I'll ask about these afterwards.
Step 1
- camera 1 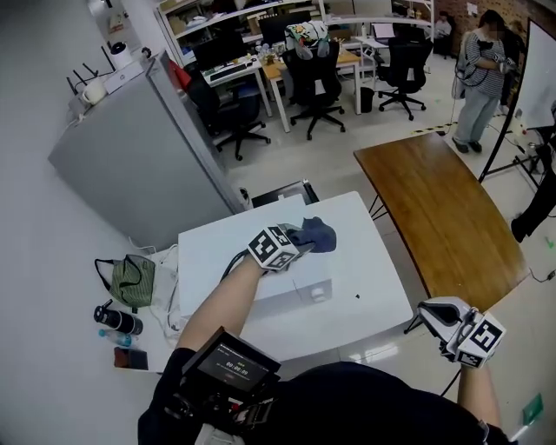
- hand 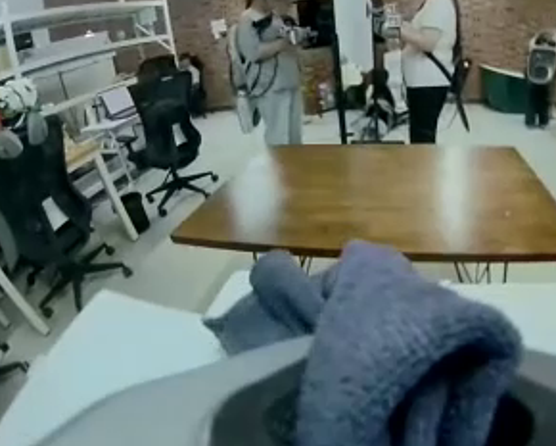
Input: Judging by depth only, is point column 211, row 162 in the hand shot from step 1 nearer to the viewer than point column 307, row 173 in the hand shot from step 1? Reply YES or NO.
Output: NO
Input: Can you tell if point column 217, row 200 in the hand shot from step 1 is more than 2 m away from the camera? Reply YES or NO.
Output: NO
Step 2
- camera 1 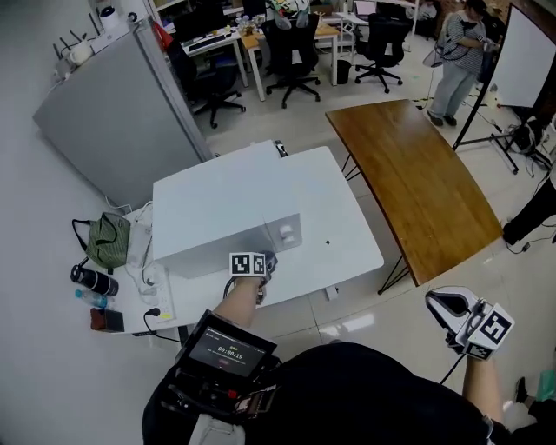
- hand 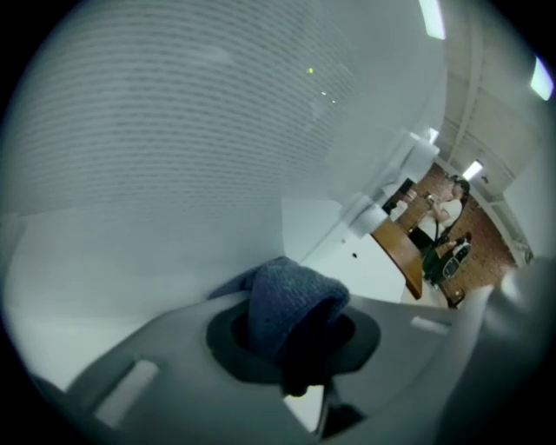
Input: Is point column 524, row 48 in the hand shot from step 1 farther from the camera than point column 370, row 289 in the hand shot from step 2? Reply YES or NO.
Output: YES
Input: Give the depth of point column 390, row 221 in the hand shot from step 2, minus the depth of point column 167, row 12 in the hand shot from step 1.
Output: -2.42 m
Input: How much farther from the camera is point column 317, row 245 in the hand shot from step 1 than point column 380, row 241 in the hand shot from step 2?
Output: 0.19 m
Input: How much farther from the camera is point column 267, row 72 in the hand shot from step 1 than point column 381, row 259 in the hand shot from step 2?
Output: 1.68 m
